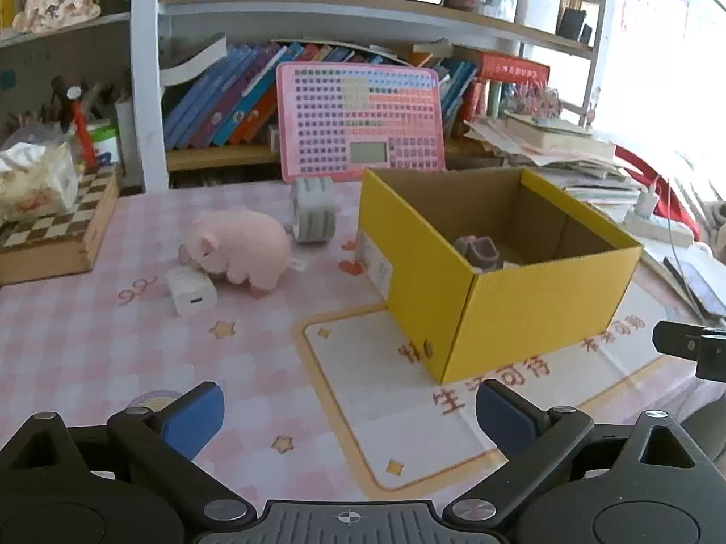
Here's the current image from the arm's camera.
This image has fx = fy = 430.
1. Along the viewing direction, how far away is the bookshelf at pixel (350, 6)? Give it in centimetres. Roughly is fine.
Around 65 cm.
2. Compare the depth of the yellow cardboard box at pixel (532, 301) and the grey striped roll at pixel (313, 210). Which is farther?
The grey striped roll.
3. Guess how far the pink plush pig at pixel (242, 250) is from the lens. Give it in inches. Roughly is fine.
Around 16 in.
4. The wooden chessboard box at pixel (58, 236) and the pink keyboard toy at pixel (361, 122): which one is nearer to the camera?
The wooden chessboard box.
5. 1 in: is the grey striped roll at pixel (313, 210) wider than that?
Yes.
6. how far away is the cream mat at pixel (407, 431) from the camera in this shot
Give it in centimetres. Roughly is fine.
Around 32 cm.
